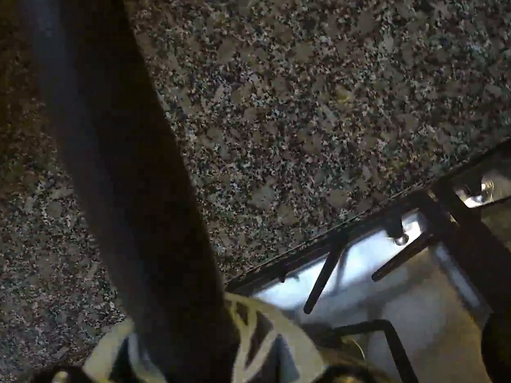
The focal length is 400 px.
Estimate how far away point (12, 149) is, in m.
0.48
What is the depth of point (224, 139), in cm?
44.4
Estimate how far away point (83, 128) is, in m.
0.07
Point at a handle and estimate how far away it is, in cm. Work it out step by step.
Pixel: (116, 142)
Endpoints: (62, 156), (165, 118)
Size in the image = sqrt((165 - 62)^2 + (156 - 118)^2) = 110 px
Physical size ≈ 2.1 cm
Depth = focal length * physical size / size in the image = 400 * 2.1 / 110 = 7.6 cm
